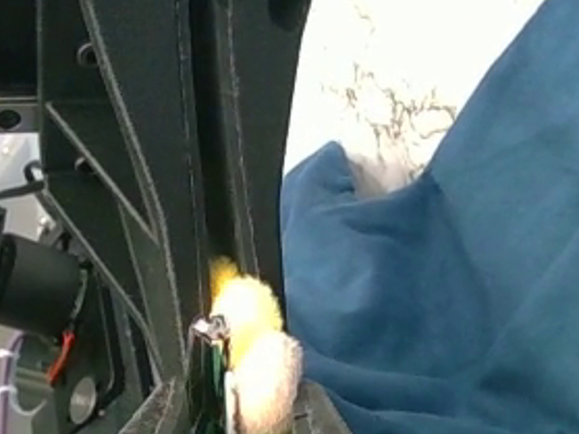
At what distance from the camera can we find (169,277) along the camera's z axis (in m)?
0.156

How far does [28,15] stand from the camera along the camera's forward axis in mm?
193

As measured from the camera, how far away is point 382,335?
286mm

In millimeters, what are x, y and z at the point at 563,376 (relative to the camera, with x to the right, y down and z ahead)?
(86, 51, 254)

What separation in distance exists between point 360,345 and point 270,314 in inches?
5.33

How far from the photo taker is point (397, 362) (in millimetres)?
283

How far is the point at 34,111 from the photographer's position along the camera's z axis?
0.660 feet

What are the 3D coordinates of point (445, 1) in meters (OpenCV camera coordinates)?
(0.073, -0.101, 0.395)

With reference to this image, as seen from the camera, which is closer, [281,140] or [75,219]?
[281,140]

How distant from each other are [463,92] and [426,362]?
0.436 ft

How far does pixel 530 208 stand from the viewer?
31.1cm

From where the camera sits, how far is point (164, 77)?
14.9 cm

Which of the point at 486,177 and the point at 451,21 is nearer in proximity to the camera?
the point at 486,177

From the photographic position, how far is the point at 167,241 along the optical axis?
0.152 metres

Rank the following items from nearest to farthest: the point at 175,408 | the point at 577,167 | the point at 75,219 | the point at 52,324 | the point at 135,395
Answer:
the point at 175,408 → the point at 75,219 → the point at 577,167 → the point at 135,395 → the point at 52,324

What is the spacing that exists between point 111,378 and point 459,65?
11.16 inches

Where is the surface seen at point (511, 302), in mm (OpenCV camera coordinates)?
(81, 32, 298)

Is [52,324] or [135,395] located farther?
[52,324]

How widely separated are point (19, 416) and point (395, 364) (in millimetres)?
404

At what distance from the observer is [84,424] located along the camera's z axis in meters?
0.515

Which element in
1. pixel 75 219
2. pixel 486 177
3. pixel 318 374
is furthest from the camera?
pixel 486 177

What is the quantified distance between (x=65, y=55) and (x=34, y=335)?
424 millimetres

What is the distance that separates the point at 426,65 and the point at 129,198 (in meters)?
0.250
